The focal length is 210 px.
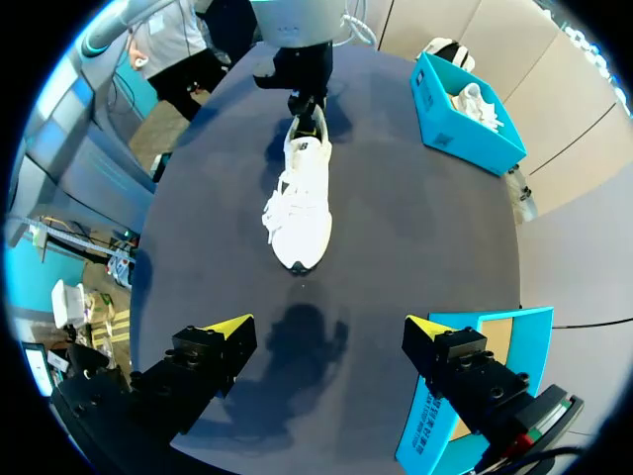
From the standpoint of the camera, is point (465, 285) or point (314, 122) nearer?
point (314, 122)

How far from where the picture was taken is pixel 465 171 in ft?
1.496

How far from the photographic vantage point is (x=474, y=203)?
0.433 m

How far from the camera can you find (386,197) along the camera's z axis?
40.7cm

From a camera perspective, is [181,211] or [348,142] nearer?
[181,211]

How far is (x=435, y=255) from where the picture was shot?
15.27 inches

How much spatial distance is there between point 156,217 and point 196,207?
117mm

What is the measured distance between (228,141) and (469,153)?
616mm

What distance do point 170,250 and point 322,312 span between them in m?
0.332

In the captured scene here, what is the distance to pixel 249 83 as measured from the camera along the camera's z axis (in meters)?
0.470

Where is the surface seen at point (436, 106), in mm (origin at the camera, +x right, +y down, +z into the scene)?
(257, -333, 377)

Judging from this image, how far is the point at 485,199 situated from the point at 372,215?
0.347 meters

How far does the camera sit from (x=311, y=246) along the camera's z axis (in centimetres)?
30.7

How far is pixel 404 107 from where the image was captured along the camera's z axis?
49.2cm

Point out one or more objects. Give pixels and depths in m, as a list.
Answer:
- sneaker [302,198]: 0.307 m

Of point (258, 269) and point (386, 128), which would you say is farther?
point (386, 128)

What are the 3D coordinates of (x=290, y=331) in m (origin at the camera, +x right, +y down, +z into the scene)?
(-0.069, 0.150, 0.330)

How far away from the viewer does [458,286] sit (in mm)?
378
